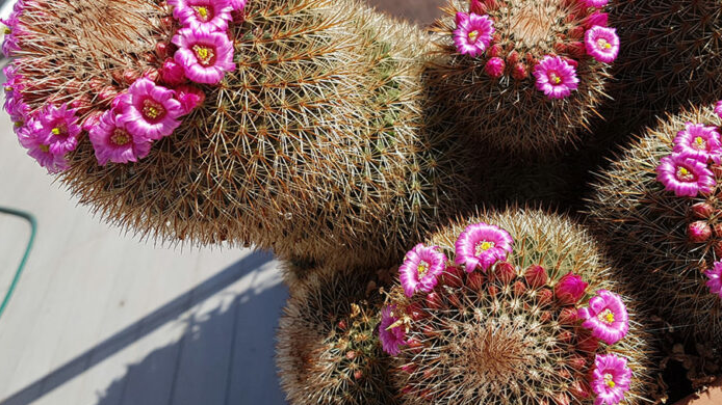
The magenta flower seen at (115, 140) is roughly 0.019 m across.
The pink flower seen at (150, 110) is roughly 0.018 m across.
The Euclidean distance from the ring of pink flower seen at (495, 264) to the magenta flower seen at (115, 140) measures 0.120 m.
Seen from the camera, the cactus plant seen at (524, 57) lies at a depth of 0.278 m.
